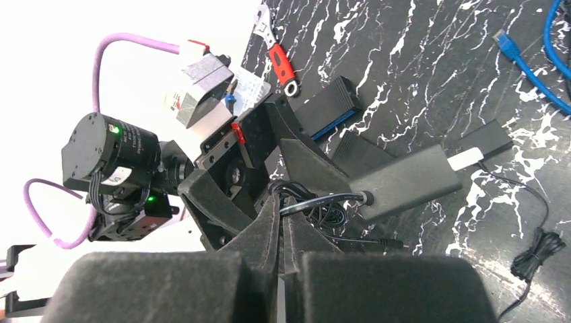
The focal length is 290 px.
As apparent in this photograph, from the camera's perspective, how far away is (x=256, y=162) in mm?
264

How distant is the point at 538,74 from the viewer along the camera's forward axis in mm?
344

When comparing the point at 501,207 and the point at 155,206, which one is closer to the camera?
the point at 155,206

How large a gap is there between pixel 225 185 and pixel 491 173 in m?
0.333

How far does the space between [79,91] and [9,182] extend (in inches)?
8.51

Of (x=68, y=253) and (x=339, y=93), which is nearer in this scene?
(x=68, y=253)

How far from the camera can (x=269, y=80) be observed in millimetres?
653

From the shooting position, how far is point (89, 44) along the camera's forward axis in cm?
53.8

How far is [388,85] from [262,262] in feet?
1.497

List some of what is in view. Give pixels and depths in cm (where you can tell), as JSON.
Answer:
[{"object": "black adapter block", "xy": [404, 182]}, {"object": "thin black cable", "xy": [323, 200]}, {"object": "barrel plug", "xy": [397, 243], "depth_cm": 43.6}, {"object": "red-handled wrench", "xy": [283, 57], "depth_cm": 61.0}]

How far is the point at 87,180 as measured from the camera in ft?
0.745

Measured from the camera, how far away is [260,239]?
8.9 centimetres

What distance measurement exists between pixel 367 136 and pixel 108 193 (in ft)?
1.241

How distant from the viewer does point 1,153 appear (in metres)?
0.524

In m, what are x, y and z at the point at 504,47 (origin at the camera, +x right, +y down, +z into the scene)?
(0.271, -0.145, 0.358)

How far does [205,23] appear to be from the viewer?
657mm

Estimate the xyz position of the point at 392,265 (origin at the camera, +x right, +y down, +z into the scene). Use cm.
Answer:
(1.2, 1.1, 3.3)
